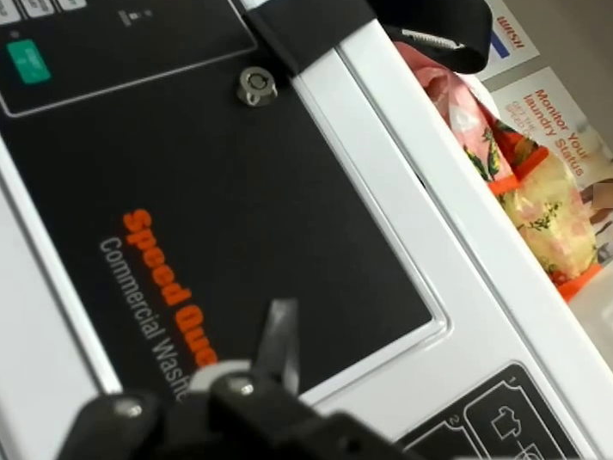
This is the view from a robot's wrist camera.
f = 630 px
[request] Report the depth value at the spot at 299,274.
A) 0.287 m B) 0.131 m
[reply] A
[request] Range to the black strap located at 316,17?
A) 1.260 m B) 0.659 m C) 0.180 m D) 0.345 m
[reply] D
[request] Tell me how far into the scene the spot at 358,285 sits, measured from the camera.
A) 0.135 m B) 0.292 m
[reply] B
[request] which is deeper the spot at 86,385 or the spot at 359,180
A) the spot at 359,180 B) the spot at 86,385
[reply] A
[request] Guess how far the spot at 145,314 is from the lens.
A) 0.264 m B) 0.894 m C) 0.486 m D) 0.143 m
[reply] A
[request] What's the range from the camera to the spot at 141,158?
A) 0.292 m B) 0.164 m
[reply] A
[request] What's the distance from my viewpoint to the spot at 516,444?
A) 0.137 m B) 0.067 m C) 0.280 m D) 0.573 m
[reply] C
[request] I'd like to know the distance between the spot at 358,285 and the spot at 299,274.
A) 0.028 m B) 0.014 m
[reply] A
